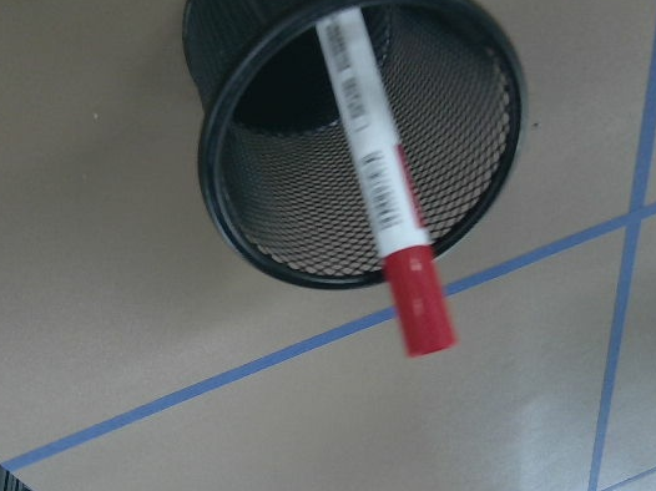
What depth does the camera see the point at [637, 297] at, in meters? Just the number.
0.419

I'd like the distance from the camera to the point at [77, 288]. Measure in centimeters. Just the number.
29.3

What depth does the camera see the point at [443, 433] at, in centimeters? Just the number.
46.3

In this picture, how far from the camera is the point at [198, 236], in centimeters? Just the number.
29.1

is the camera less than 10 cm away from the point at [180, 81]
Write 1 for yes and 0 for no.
0

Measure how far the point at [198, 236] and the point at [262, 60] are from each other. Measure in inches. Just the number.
6.6

